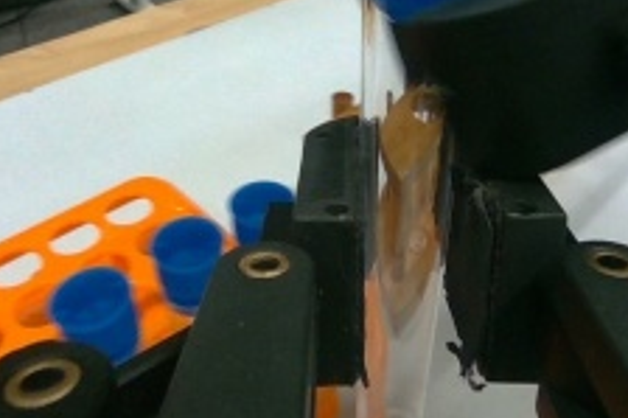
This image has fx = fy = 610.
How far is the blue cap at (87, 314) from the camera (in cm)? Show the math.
True size ≈ 1.6 cm
Opposite edges: (51, 314), (135, 314)
Apparent size = 135 - 51 = 84 px
Distance from the camera = focal length * true size / apparent size = 610 * 1.6 / 84 = 11.6 cm
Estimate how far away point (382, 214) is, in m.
0.083
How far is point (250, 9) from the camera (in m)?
0.542
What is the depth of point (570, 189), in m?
0.332
